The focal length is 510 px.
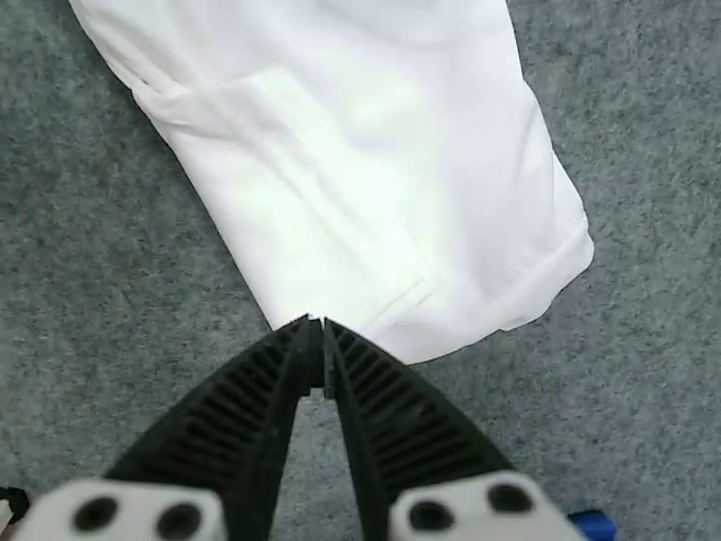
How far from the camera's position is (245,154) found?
0.651 ft

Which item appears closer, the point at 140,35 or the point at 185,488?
the point at 185,488

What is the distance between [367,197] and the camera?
208mm

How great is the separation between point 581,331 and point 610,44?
0.130 m

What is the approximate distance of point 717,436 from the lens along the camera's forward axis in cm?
28.7

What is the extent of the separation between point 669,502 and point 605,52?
260mm

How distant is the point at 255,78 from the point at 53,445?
196mm

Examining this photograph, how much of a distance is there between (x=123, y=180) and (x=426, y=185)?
12.2cm

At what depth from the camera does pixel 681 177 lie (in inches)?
9.01

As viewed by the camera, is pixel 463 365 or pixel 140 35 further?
pixel 463 365

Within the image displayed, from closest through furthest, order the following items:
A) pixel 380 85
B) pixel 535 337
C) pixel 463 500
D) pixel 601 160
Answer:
pixel 463 500 → pixel 380 85 → pixel 601 160 → pixel 535 337

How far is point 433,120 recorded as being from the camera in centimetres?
20.4

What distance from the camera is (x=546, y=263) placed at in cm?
22.0

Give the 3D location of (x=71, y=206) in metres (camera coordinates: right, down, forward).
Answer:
(-0.114, -0.023, 0.207)

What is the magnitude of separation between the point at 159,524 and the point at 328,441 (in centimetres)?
19.6

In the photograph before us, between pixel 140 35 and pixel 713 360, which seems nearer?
pixel 140 35

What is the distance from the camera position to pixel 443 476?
0.083 m

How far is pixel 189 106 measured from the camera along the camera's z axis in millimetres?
187

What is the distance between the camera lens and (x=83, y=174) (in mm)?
203

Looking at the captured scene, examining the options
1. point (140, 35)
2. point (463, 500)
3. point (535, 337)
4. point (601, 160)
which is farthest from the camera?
point (535, 337)

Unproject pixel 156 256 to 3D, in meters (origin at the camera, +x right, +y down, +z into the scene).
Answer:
(-0.084, -0.003, 0.218)

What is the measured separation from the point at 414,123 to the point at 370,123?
1.8 cm

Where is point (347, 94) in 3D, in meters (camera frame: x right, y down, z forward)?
(-0.003, -0.066, 0.197)
